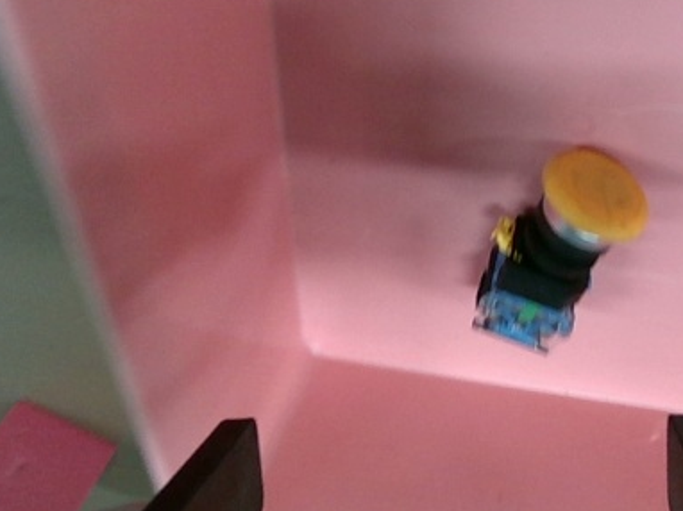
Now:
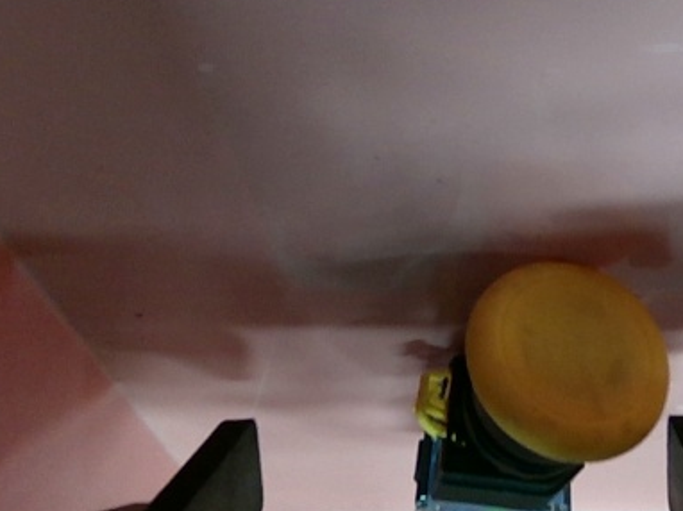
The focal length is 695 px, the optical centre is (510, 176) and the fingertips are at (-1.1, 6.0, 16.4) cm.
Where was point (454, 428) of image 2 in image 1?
[516, 246]
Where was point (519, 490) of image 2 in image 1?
[549, 287]
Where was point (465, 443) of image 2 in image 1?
[522, 257]
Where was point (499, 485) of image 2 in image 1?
[539, 280]
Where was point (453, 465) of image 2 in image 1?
[512, 267]
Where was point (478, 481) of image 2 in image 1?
[526, 276]
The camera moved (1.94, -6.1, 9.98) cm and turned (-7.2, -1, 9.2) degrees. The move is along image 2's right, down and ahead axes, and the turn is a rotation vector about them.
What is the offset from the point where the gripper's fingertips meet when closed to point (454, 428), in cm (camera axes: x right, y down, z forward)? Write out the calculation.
In image 1: (516, 246)
Lens distortion: small
Corrected for the turn = (516, 246) rotated by (7.2, 1, -9.2) degrees = (532, 156)
Disparity in y = 156 - 428 = -272 px
Pixels from centre = 156 - 176 = -20 px
Depth = (focal length * move down - pixels from centre * move ahead) / disparity = (695 * (-6.1) - (-20) * 9.98) / (-272) = (-4239.5 - (-199.6)) / (-272) = -4039.9 / (-272) = 14.9 cm
Right of the camera = (x - centre x) * depth / focal length = (454 - 510) * 14.9 / 695 = -1.2 cm
Down from the camera = (y - centre y) * depth / focal length = (428 - 176) * 14.9 / 695 = 5.4 cm
From the fingertips = (right, down, depth) - fingertips = (-1.2, 5.4, 14.9) - (-1.1, 6.0, 16.4) = (-0.1, -0.6, -1.5) cm
Would closing now pinch that exact spot? yes
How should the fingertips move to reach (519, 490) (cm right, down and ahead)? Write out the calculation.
In image 1: (549, 287)
Lens distortion: small
Corrected for the turn = (549, 287) rotated by (7.2, 1, -9.2) degrees = (571, 191)
Disparity in y = 191 - 490 = -299 px
Pixels from centre = 191 - 176 = 15 px
Depth = (focal length * move down - pixels from centre * move ahead) / disparity = (695 * (-6.1) - 15 * 9.98) / (-299) = (-4239.5 - 149.7) / (-299) = -4389.2 / (-299) = 14.7 cm
Right of the camera = (x - centre x) * depth / focal length = (519 - 510) * 14.7 / 695 = 0.2 cm
Down from the camera = (y - centre y) * depth / focal length = (490 - 176) * 14.7 / 695 = 6.6 cm
From the fingertips = (right, down, depth) - fingertips = (0.2, 6.6, 14.7) - (-1.1, 6.0, 16.4) = (1.3, 0.6, -1.7) cm
Would closing now pinch that exact spot? yes
